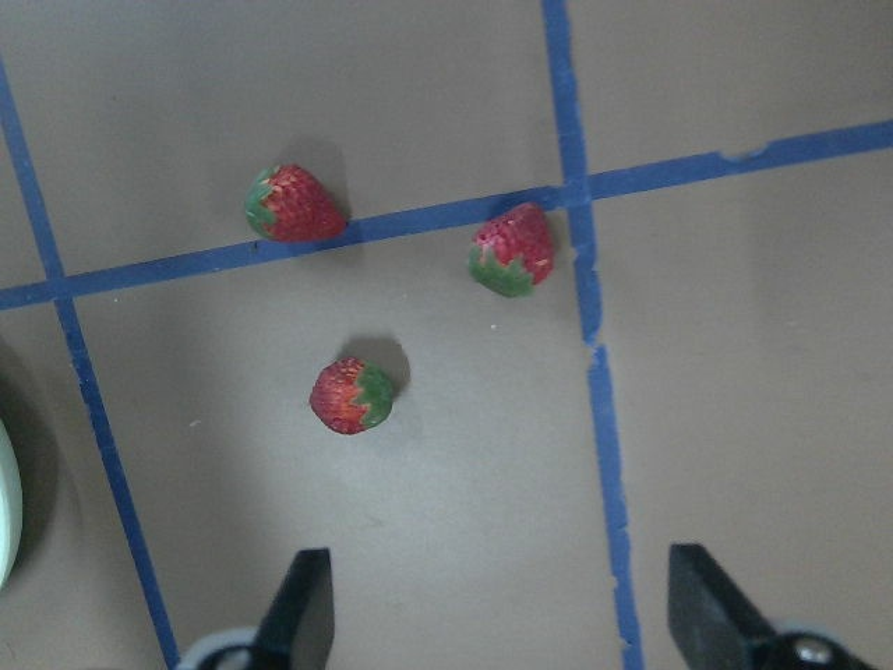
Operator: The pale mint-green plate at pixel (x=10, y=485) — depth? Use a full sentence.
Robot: From the lens, the pale mint-green plate at pixel (x=10, y=485) is about 30.3 centimeters away.
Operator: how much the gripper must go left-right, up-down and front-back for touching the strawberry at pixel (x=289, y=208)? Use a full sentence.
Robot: To bring the fingertips to the strawberry at pixel (x=289, y=208), the gripper must move 7.3 centimeters to the left, 9.7 centimeters up and 9.5 centimeters forward.
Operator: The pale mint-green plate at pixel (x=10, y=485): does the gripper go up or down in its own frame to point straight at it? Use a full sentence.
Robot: To aim directly at the pale mint-green plate at pixel (x=10, y=485), the end effector must shift, in its own frame, down.
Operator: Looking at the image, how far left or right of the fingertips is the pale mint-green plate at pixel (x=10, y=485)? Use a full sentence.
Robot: Taken left-right from the claw, the pale mint-green plate at pixel (x=10, y=485) is located 22.0 centimeters to the left.
